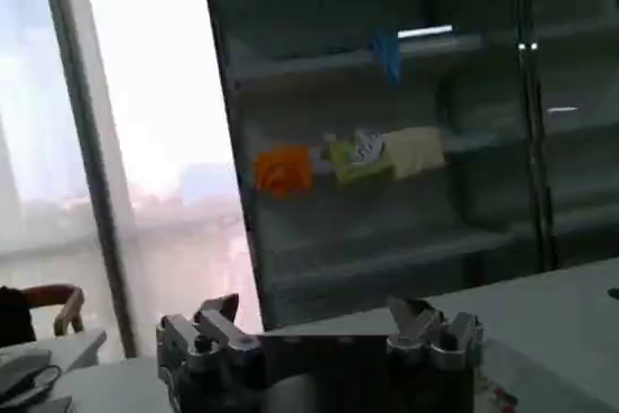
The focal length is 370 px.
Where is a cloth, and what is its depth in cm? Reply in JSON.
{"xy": [414, 144], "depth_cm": 125.1}
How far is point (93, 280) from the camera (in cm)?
178.6
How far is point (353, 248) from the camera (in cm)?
144.7
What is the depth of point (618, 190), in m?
1.74
